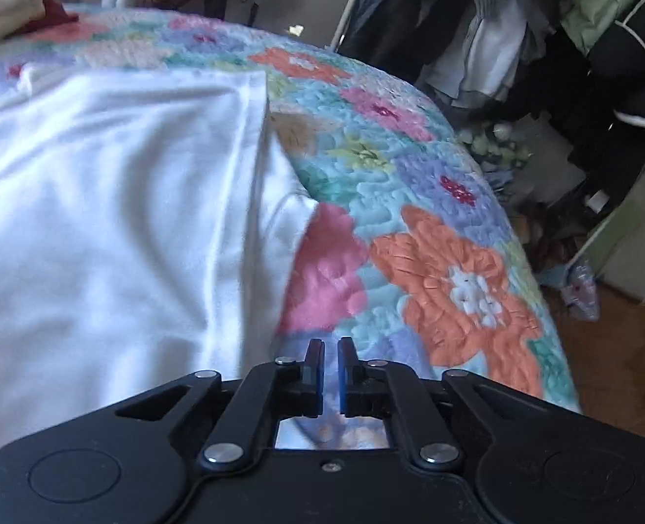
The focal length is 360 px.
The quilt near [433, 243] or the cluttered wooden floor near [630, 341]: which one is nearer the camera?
The quilt is closest.
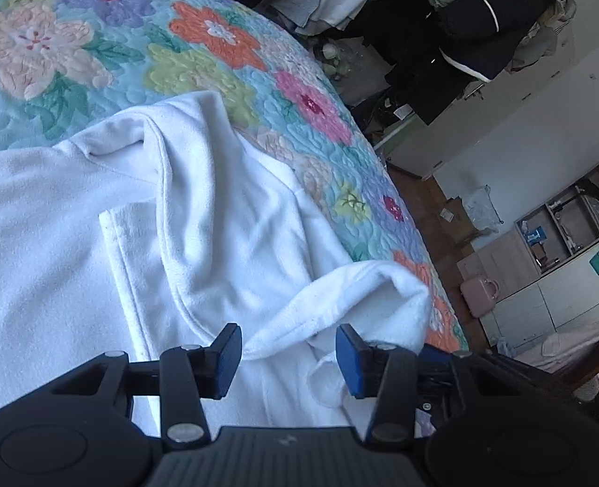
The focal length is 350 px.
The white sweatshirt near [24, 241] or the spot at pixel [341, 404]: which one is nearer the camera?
The white sweatshirt near [24, 241] is closest.
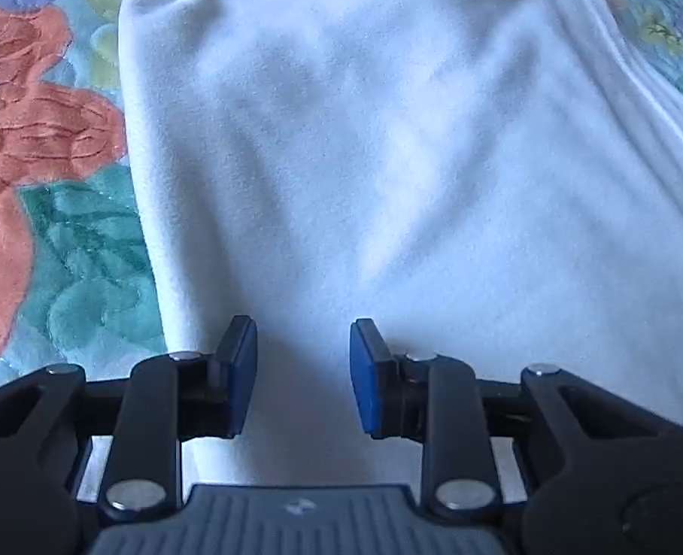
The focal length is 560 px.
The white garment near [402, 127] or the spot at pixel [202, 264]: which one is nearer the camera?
The spot at pixel [202, 264] is closest.
